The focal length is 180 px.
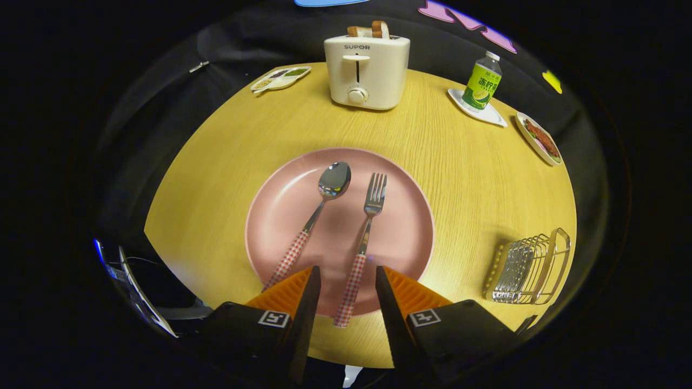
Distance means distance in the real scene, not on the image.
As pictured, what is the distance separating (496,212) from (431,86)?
0.385 m

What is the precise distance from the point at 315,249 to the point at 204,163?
0.306 m

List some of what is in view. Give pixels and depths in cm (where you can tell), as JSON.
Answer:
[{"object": "white toaster", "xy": [367, 73], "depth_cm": 18.9}, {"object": "wire cutlery holder", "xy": [532, 267]}, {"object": "green-labelled bottle", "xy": [483, 82]}, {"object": "table", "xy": [465, 178], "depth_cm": 21.5}, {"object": "pink plate", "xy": [281, 208], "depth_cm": 20.3}, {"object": "spoon", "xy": [316, 210], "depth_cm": 19.7}]

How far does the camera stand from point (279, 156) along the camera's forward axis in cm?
24.7

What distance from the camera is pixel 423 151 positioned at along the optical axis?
0.236m

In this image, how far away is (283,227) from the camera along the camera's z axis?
19.5 cm

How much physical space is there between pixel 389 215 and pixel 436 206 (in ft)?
0.212

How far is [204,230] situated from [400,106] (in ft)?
1.393

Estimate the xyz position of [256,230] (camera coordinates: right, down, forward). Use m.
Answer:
(-0.110, 0.039, 0.184)

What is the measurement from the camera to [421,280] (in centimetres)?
17.1

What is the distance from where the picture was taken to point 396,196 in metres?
0.202

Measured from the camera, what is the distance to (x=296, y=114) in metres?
0.287

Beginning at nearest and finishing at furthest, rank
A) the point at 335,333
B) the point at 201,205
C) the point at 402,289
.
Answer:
the point at 402,289, the point at 335,333, the point at 201,205

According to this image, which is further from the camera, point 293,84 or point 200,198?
point 293,84

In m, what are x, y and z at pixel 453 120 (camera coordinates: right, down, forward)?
(0.198, -0.178, 0.264)

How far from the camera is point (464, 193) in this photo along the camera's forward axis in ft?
0.679

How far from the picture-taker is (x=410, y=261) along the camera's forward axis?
6.64 inches

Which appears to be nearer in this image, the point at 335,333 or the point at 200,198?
the point at 335,333
